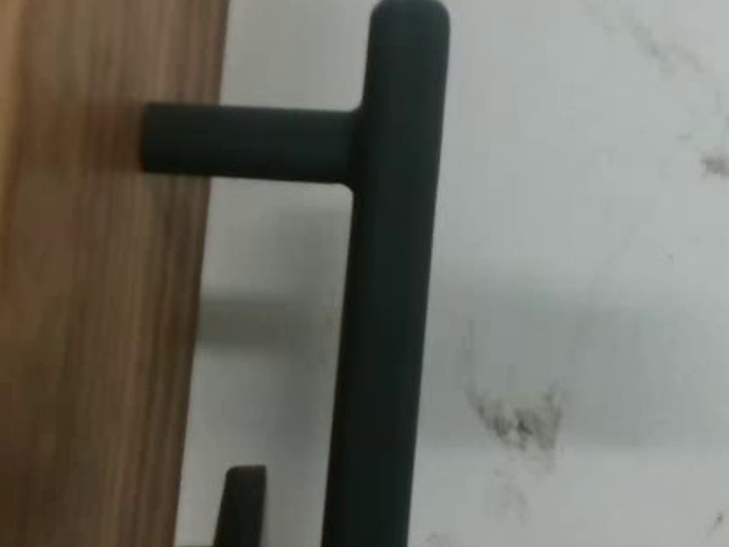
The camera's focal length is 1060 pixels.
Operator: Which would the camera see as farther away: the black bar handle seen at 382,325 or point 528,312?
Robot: point 528,312
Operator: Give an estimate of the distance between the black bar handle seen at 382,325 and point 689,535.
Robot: 10.3 cm
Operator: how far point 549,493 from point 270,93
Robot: 12.0 cm
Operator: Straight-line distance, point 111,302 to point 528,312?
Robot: 10.9 cm
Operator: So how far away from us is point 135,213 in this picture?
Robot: 19.6 cm
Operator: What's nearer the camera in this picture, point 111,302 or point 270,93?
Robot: point 111,302
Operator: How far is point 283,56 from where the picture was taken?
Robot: 27.1 cm
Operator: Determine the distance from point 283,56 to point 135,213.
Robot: 8.9 cm
